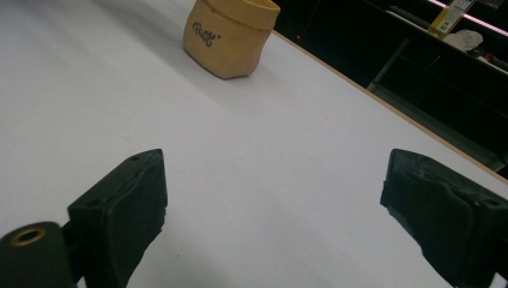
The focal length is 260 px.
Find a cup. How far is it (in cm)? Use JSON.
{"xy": [231, 36], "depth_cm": 23.9}
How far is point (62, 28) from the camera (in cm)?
22.8
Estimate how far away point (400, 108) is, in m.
1.592
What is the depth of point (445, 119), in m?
1.532
